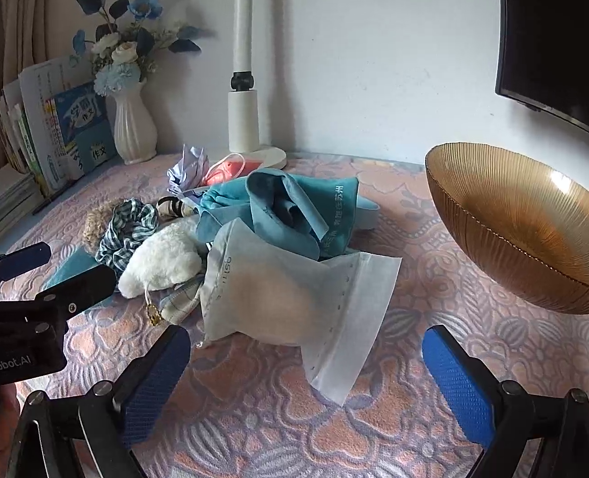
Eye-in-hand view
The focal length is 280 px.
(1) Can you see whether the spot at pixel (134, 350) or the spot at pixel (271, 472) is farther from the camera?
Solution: The spot at pixel (134, 350).
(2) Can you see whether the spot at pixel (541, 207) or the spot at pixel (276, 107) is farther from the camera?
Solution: The spot at pixel (276, 107).
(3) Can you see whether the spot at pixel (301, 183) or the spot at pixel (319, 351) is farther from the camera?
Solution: The spot at pixel (301, 183).
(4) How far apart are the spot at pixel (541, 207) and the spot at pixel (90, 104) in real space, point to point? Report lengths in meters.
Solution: 0.855 m.
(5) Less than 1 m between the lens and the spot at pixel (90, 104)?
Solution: Yes.
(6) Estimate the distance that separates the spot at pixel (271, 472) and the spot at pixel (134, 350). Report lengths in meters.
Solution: 0.122 m.
